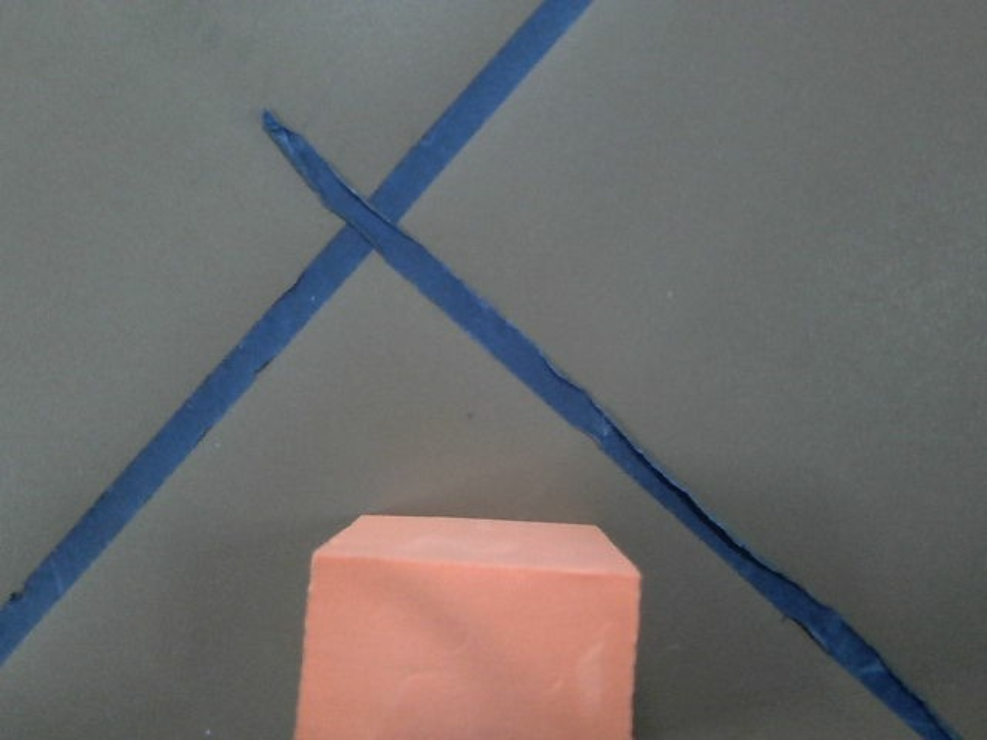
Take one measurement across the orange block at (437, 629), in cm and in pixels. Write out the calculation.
Real span: about 5.8 cm
Edge pixels: (305, 626), (635, 635)
Apparent span = sqrt((635 - 305)^2 + (635 - 626)^2) = 330 px
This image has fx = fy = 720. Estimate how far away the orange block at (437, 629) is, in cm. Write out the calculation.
Depth = focal length * real span / apparent span = 720 * 5.8 / 330 = 12.7 cm
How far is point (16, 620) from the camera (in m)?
0.185
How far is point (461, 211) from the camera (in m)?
0.190
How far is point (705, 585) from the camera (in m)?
0.189
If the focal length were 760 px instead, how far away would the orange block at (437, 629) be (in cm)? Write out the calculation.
Depth = focal length * real span / apparent span = 760 * 5.8 / 330 = 13.4 cm
